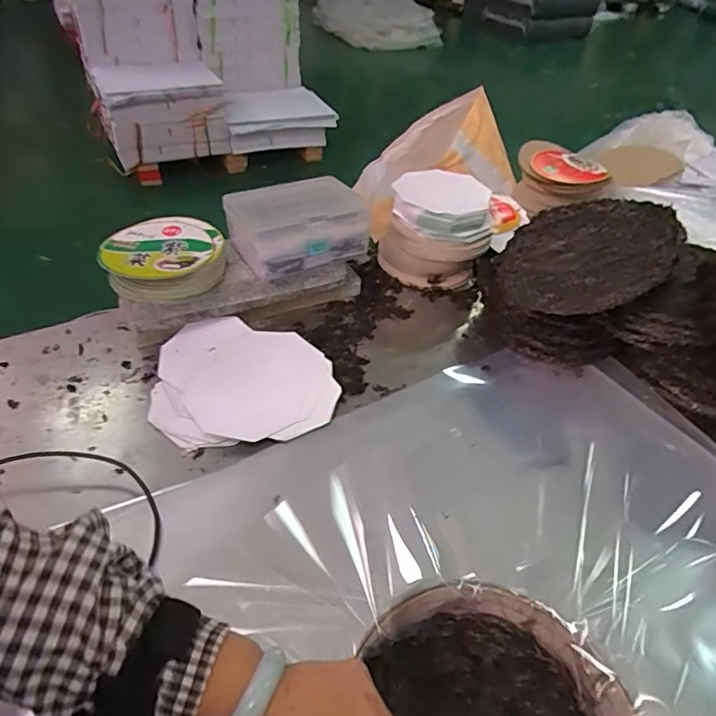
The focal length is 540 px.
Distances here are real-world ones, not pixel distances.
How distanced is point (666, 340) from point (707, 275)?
89mm

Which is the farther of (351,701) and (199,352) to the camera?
(199,352)

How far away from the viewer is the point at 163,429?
62.2cm

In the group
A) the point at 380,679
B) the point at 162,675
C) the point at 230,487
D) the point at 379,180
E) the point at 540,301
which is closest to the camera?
the point at 162,675

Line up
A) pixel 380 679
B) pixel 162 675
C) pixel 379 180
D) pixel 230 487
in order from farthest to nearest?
pixel 379 180 > pixel 230 487 > pixel 380 679 > pixel 162 675

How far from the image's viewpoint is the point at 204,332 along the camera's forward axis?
0.72 m

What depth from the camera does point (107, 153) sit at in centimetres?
219.7

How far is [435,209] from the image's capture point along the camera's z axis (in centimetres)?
79.3

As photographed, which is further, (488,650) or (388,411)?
(388,411)

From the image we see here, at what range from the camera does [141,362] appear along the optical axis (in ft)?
2.28

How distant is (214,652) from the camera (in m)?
0.33

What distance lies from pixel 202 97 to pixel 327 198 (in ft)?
5.51

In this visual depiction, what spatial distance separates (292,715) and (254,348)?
0.46 m

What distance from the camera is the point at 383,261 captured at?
36.31 inches

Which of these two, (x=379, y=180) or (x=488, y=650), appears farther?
(x=379, y=180)

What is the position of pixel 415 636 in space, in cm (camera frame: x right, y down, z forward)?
(4.6, 22.4, 43.5)

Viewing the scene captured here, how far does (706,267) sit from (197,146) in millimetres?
2038

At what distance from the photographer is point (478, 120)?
120.4cm

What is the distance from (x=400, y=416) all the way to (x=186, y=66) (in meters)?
2.09

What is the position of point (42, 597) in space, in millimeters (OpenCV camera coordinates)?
(-179, 136, 307)

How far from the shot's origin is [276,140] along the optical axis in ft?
7.54

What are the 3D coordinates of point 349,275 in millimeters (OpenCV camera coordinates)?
(-13, -125, 815)

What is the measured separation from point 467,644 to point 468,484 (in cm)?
19.5
